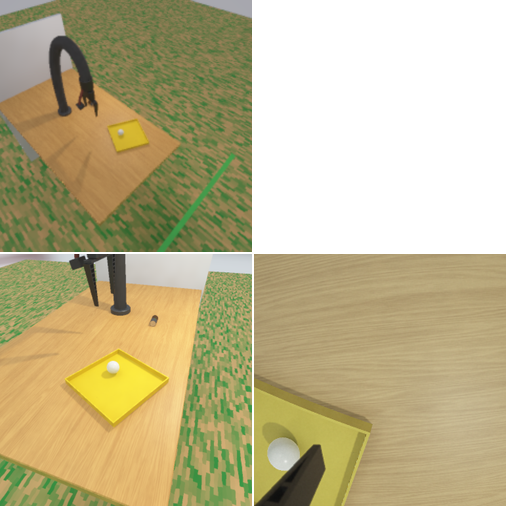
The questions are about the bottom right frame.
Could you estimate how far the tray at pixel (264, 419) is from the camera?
approximately 0.267 m
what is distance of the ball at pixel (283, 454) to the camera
approximately 0.241 m
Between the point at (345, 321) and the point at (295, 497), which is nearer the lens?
the point at (295, 497)
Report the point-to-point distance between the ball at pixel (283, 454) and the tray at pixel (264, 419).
approximately 0.050 m
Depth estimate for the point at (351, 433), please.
approximately 0.260 m
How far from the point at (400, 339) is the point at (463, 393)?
approximately 0.079 m
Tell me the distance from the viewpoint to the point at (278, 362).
approximately 0.246 m
